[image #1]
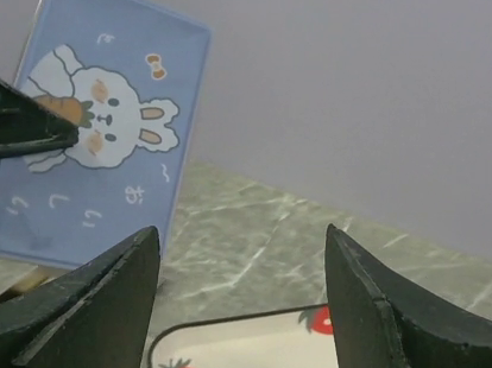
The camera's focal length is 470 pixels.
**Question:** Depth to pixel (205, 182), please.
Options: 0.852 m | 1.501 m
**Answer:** 0.852 m

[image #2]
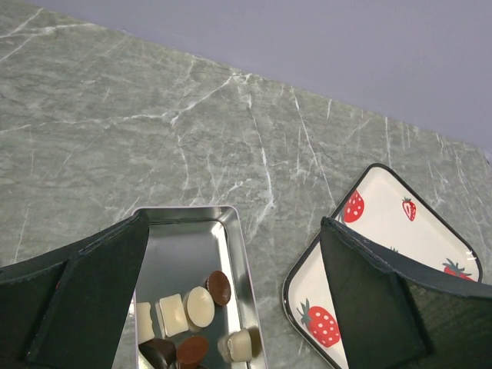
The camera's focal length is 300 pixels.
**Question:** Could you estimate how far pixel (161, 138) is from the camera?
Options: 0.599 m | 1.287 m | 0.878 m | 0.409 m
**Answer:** 0.409 m

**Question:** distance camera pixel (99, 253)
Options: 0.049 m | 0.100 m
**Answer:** 0.100 m

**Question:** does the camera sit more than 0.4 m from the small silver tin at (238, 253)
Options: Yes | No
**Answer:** No

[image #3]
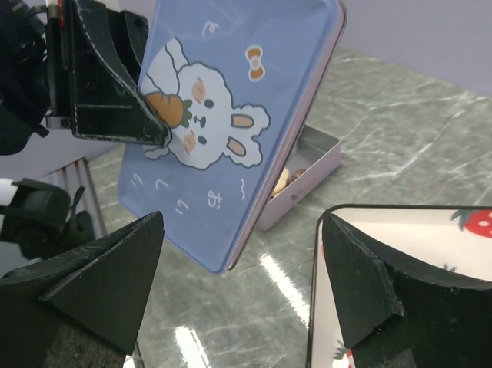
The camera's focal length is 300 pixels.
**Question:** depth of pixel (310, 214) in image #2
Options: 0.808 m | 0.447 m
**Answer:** 0.447 m

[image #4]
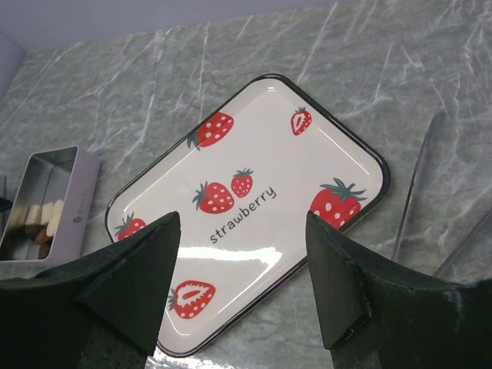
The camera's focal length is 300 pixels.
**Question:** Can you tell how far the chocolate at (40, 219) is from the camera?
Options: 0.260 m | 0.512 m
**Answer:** 0.512 m

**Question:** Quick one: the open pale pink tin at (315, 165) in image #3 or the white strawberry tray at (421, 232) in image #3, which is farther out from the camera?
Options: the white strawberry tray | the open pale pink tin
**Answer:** the open pale pink tin

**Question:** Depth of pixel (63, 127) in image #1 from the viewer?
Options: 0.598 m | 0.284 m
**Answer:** 0.284 m

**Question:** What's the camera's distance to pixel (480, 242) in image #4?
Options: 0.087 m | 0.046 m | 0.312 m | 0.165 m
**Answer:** 0.312 m

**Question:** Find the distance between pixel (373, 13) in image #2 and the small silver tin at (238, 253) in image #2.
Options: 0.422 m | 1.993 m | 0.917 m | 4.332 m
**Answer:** 0.422 m

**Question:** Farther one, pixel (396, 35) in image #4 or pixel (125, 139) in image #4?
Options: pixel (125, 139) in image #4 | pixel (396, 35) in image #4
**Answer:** pixel (125, 139) in image #4

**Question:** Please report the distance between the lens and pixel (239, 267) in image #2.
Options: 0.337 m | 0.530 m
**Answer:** 0.337 m

